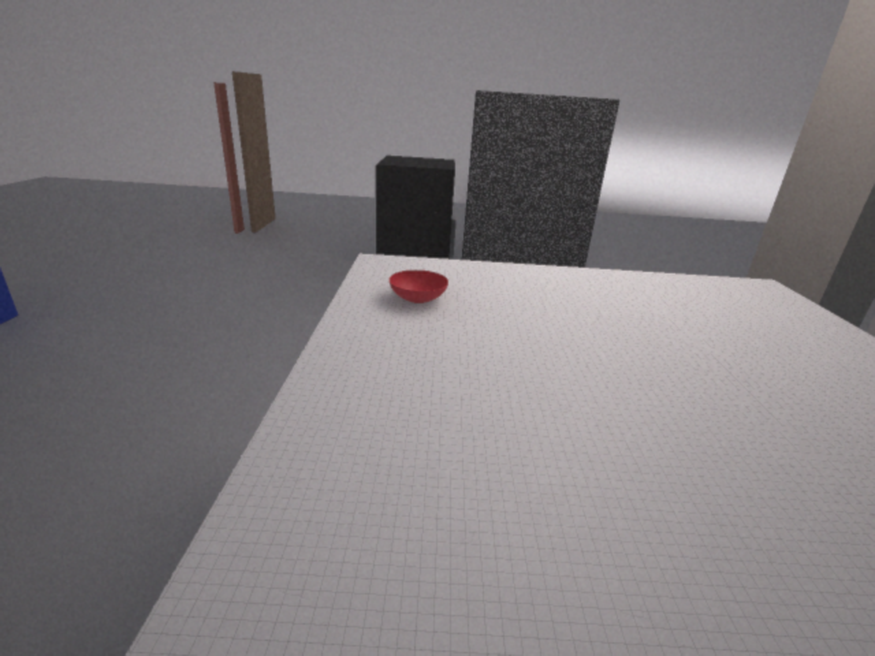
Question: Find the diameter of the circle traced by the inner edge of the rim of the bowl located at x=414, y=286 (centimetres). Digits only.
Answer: 12

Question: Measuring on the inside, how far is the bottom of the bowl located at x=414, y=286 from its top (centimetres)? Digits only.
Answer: 4

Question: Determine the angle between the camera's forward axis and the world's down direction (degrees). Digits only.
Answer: 63

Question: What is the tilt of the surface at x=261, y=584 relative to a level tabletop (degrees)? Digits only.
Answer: 0

